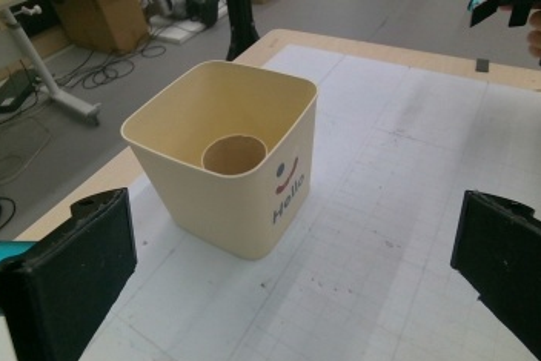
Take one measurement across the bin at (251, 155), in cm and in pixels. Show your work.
Actual size: about 20.1 cm
Edge pixels: (181, 226), (259, 70)
Size in the image = sqrt((259 - 181)^2 + (226 - 70)^2) = 174 px
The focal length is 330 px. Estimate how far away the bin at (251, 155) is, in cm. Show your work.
Depth = focal length * actual size / size in the image = 330 * 20.1 / 174 = 38.1 cm
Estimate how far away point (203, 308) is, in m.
0.336
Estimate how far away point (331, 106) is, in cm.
55.2
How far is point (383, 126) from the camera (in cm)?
50.6
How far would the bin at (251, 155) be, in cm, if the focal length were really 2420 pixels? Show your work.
Depth = focal length * actual size / size in the image = 2420 * 20.1 / 174 = 279.6 cm
